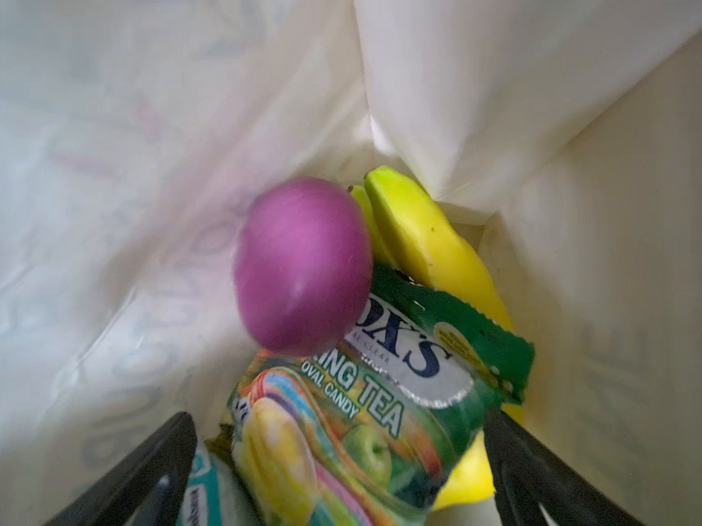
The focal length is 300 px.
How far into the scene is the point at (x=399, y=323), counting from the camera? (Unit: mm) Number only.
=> 141
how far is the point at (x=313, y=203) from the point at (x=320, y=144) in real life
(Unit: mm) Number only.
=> 22
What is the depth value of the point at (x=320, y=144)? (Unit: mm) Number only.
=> 115
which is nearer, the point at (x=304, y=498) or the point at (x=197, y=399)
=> point at (x=304, y=498)
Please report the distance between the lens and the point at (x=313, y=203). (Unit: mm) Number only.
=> 113
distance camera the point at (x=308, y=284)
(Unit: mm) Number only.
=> 110
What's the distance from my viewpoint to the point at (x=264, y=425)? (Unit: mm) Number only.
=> 138
